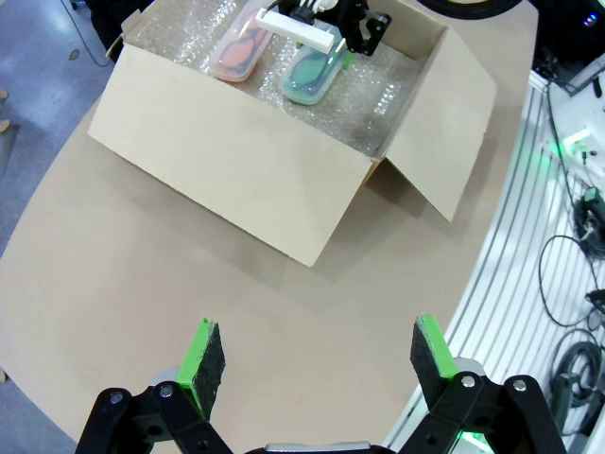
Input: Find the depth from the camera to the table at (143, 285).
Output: 388 millimeters.
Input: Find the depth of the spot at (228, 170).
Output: 352 millimeters.
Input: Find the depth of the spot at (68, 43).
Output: 1462 millimeters.
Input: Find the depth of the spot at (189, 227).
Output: 407 millimeters.
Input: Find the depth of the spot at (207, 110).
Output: 345 millimeters.
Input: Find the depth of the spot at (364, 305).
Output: 404 millimeters.
